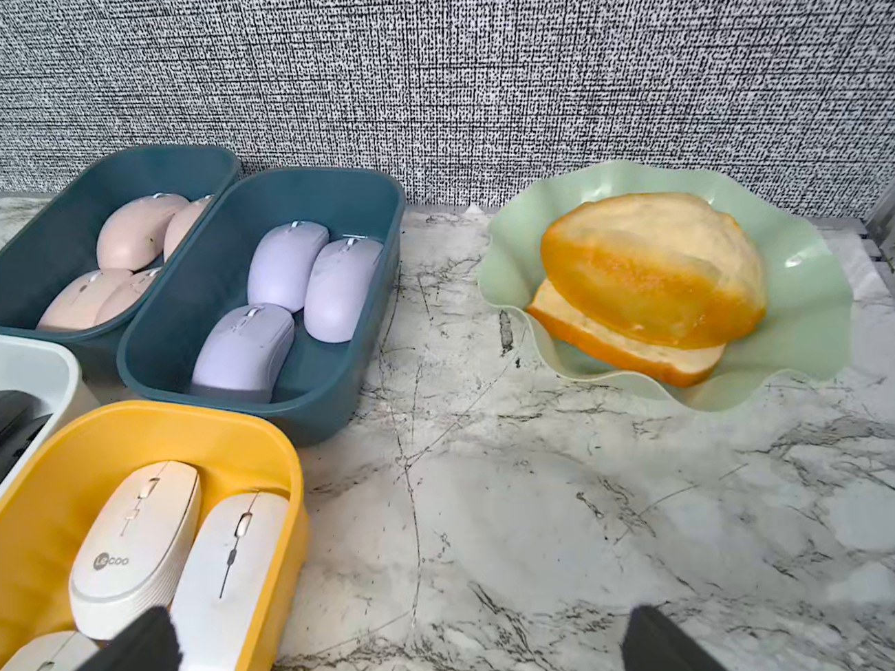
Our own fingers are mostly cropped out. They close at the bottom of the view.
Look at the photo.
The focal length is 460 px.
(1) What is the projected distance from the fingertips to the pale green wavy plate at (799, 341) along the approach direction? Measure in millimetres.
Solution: about 199mm
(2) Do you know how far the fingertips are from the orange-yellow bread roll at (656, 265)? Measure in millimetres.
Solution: about 269mm
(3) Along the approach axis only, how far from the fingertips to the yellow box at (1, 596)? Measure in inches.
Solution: about 4.2in
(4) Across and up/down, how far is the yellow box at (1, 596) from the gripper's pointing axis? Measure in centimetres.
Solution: left 21.6cm, down 11.9cm
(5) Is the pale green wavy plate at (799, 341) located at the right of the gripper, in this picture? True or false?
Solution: true
